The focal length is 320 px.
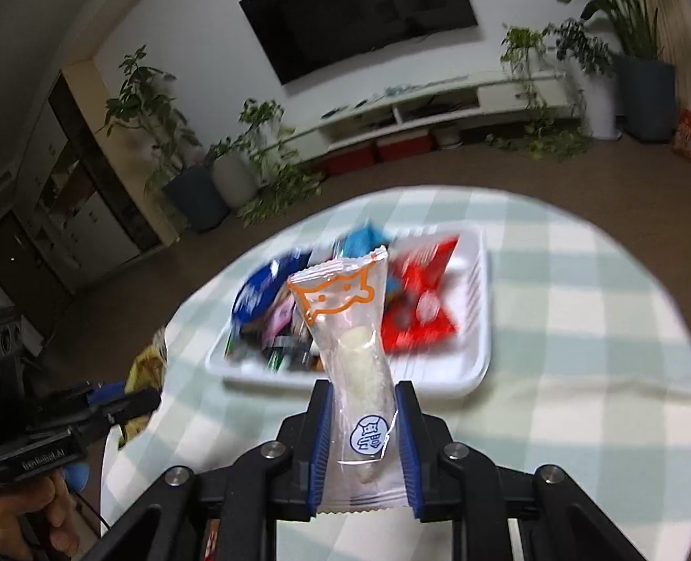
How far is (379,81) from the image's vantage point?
1.755 meters

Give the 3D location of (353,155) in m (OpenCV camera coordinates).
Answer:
(0.045, -0.806, 1.956)

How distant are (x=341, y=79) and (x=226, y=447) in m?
2.125

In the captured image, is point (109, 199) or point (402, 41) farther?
point (109, 199)

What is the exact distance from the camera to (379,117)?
183.8 centimetres

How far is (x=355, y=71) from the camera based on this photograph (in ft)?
5.715

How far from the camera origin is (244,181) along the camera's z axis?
7.074 feet

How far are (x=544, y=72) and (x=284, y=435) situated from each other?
1946 mm

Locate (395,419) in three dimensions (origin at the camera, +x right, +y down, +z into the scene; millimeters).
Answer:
(17, 49, 105)

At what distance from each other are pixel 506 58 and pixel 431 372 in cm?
177.8

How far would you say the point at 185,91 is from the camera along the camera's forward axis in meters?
1.956

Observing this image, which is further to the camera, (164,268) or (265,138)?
(164,268)

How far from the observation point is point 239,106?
6.548ft

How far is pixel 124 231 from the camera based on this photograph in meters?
2.753

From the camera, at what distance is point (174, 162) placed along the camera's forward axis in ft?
7.205

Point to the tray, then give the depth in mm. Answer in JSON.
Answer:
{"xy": [472, 360], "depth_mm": 207}

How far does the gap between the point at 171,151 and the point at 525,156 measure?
2.380 meters

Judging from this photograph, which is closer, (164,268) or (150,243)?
(164,268)
